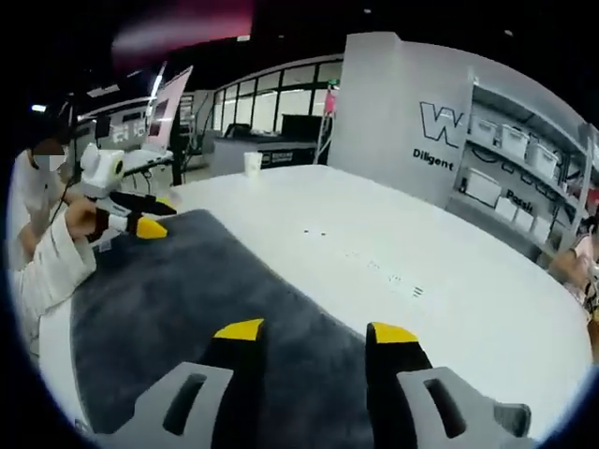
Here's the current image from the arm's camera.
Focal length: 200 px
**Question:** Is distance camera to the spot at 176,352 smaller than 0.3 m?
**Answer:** Yes.

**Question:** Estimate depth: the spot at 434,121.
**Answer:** 1.72 m.

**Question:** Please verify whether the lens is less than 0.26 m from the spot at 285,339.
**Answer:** Yes.

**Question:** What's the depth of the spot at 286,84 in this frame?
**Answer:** 3.43 m.

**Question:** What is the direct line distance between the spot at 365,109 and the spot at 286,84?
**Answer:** 2.38 m.

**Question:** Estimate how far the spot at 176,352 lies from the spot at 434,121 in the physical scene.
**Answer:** 2.68 m.

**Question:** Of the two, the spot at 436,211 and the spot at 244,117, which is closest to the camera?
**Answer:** The spot at 436,211.

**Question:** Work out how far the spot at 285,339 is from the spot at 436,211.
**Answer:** 0.72 m.

